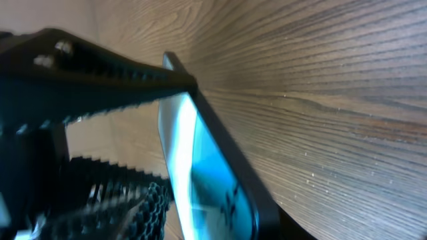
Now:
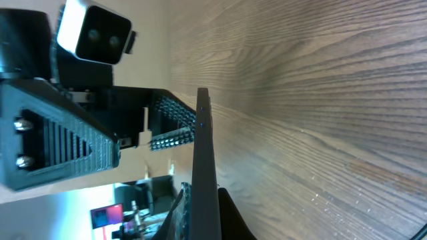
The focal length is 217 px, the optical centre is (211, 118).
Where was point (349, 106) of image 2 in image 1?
[353, 47]
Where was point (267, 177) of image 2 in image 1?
hidden
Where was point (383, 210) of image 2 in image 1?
[413, 178]
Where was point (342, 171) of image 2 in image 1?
[348, 137]
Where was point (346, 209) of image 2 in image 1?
[357, 186]
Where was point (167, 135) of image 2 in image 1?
moved
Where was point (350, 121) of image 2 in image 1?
[355, 67]
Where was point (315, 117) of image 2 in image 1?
[302, 74]
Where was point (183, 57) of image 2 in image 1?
[115, 37]
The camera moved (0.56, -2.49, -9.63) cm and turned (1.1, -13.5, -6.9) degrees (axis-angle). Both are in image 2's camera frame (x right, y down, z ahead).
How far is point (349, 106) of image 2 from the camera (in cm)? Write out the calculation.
Same point in image 1: (353, 47)
Lens distortion: small
With the camera's turn undone = (353, 47) rotated by (-1.1, 13.5, 6.9) degrees = (450, 61)
Parallax in x = 450 - 349 = 101 px
Pixels from centre = 450 - 211 = 239 px
Depth = (focal length * move right - pixels from centre * move ahead) / parallax = (217 * 0.56 - 239 * (-9.63)) / 101 = (121.52 - (-2301.57)) / 101 = 2423.09 / 101 = 24.0 cm
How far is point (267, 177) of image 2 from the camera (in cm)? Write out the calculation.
Same point in image 1: hidden, so can't triangulate
Depth by eye ≈ 37.9 cm
